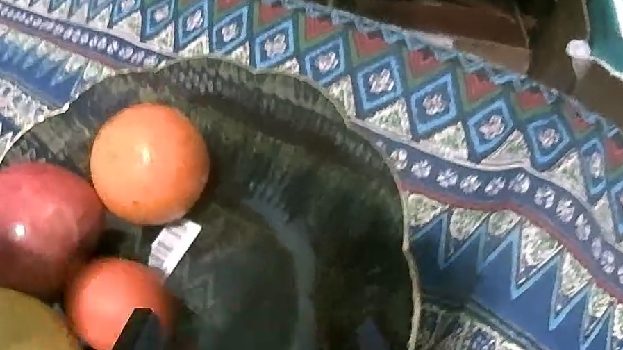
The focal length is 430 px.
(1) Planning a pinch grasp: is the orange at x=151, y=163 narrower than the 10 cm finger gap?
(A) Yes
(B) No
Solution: (A) Yes
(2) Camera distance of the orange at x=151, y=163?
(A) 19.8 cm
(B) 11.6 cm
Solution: (A) 19.8 cm
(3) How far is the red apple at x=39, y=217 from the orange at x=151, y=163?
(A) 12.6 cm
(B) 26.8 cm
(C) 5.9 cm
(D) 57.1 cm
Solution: (C) 5.9 cm
